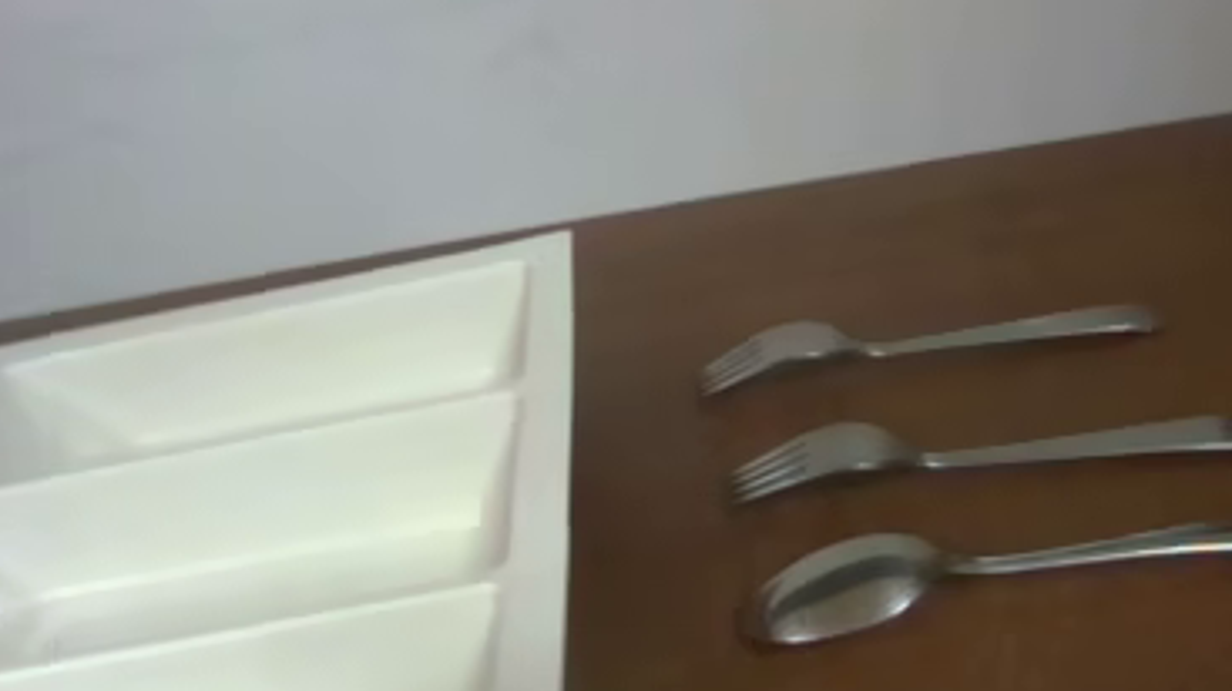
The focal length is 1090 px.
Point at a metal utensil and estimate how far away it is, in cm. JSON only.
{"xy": [847, 588], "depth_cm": 34.2}
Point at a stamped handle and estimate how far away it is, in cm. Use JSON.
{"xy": [1109, 320], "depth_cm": 43.8}
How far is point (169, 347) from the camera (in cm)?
47.9
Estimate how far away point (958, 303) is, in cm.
47.7
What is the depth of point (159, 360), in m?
0.48
